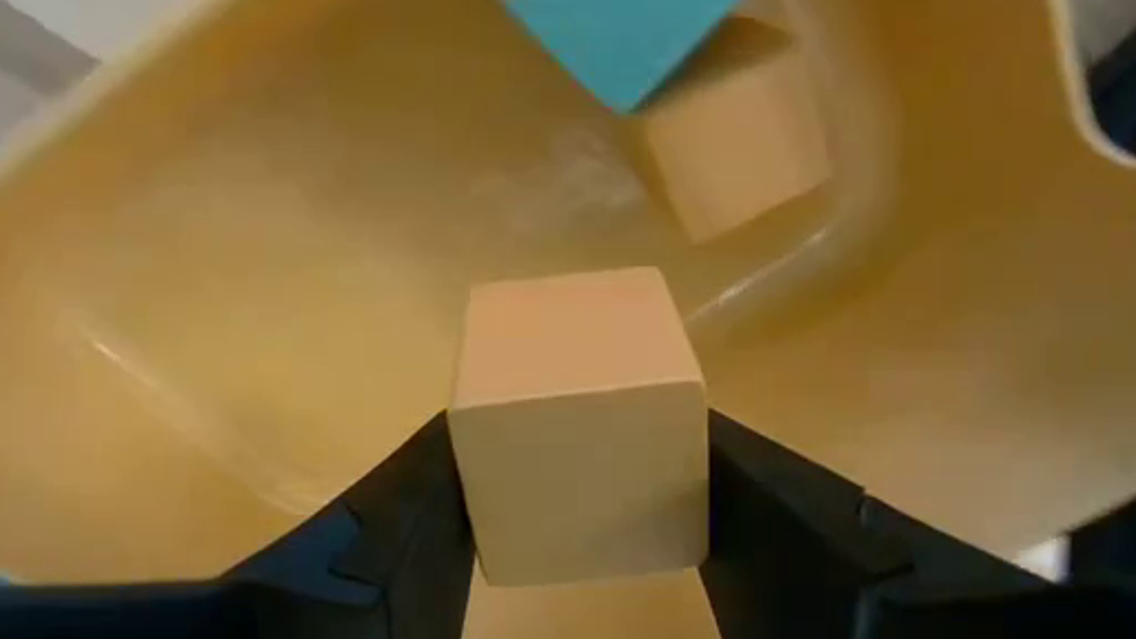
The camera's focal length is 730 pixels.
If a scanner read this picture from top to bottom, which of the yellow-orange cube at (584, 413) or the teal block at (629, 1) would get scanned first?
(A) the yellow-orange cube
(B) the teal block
(B)

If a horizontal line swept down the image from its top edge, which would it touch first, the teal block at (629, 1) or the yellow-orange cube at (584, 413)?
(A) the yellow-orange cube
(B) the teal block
(B)

